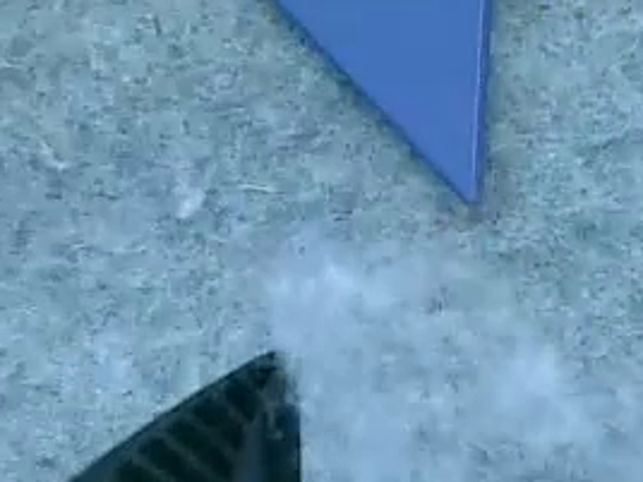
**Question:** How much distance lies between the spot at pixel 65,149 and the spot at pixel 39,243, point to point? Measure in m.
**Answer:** roughly 0.019 meters

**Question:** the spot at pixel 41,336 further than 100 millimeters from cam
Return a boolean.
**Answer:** true

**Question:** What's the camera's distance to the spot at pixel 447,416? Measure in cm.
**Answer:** roughly 19.6 centimeters

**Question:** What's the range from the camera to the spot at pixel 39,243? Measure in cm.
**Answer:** roughly 20.4 centimeters

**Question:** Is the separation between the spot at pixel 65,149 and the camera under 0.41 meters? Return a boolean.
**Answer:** true

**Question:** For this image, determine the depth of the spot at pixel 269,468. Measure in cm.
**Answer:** roughly 11.9 centimeters

